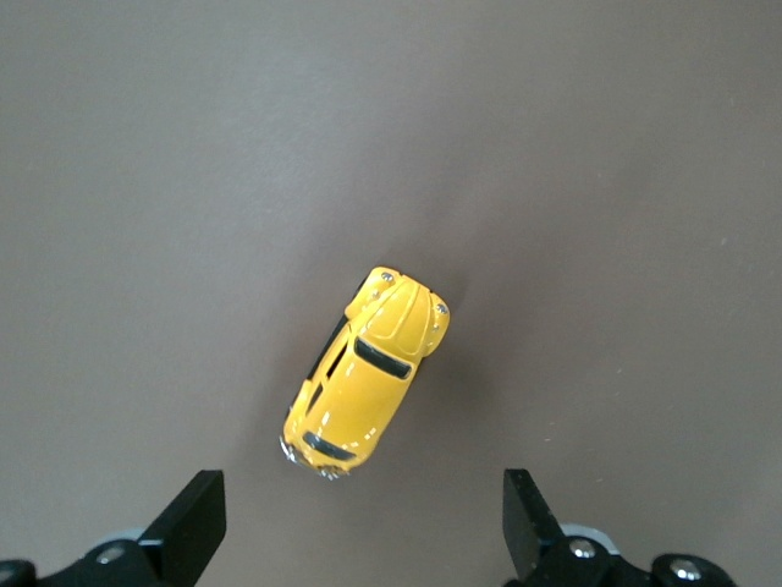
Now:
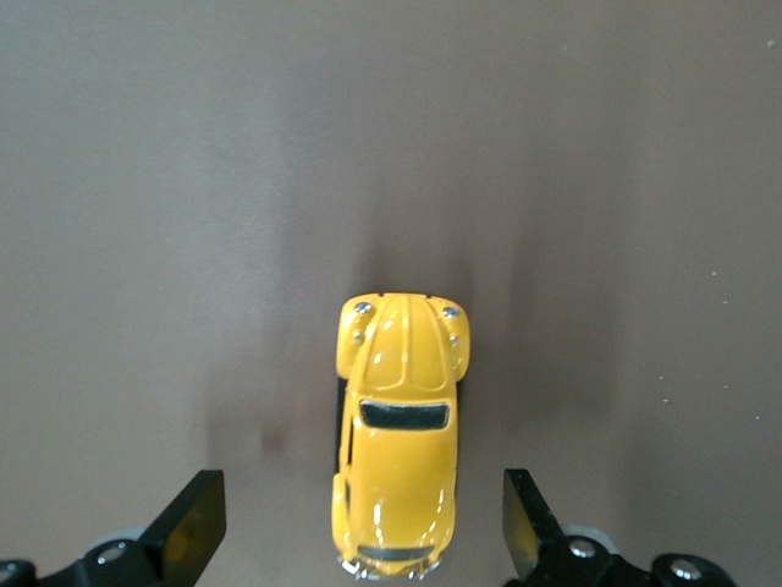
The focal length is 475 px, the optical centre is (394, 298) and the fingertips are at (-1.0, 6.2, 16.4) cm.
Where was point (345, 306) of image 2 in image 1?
[375, 269]
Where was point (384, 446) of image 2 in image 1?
[359, 372]
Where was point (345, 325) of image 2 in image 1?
[369, 282]
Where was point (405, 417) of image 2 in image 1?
[381, 361]
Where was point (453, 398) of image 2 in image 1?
[416, 365]
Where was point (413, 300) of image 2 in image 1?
[421, 289]
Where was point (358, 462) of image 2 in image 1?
[336, 376]
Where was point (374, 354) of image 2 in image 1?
[380, 311]
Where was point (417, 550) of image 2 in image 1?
[339, 451]
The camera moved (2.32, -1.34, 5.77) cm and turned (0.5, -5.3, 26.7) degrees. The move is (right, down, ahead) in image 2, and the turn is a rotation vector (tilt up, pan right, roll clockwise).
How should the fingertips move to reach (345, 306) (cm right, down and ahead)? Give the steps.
Match in image 1: (375, 269)
Lens distortion: small
With the camera's turn undone = (375, 269) rotated by (-0.5, 5.3, -26.7) degrees = (407, 275)
Parallax in x = 407 - 345 = 62 px
Pixels from centre = 407 - 394 = 13 px
Depth = (focal length · move right - pixels from centre · move ahead) / parallax = (475 · 2.32 - 13 · 5.77) / 62 = (1102 - 75.01) / 62 = 1026.99 / 62 = 16.6 cm
Right of the camera = (x - centre x) · depth / focal length = (345 - 394) · 16.6 / 475 = -1.7 cm
Down from the camera = (y - centre y) · depth / focal length = (306 - 298) · 16.6 / 475 = 0.3 cm
From the fingertips = (right, down, depth) - fingertips = (-1.7, 0.3, 16.6) - (-1.0, 6.2, 16.4) = (-0.7, -5.9, 0.2) cm
Between the fingers? no
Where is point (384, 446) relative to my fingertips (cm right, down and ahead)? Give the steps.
Match in image 1: (359, 372)
Lens distortion: small
With the camera's turn undone = (359, 372) rotated by (-0.5, 5.3, -26.7) degrees = (439, 374)
Parallax in y = 374 - 446 = -72 px
Pixels from centre = 374 - 298 = 76 px
Depth = (focal length · move down - pixels from centre · move ahead) / parallax = (475 · (-1.34) - 76 · 5.77) / (-72) = (-636.5 - 438.52) / (-72) = -1075.02 / (-72) = 14.9 cm
Right of the camera = (x - centre x) · depth / focal length = (384 - 394) · 14.9 / 475 = -0.3 cm
Down from the camera = (y - centre y) · depth / focal length = (446 - 298) · 14.9 / 475 = 4.6 cm
From the fingertips = (right, down, depth) - fingertips = (-0.3, 4.6, 14.9) - (-1.0, 6.2, 16.4) = (0.7, -1.6, -1.5) cm
Between the fingers? maybe
